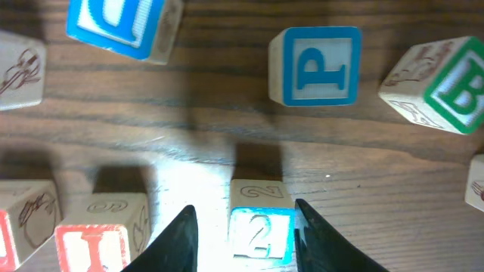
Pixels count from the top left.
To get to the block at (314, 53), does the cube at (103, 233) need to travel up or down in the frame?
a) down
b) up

b

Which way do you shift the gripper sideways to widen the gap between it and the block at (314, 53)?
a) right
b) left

b

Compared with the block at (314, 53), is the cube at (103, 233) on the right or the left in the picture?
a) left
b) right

a

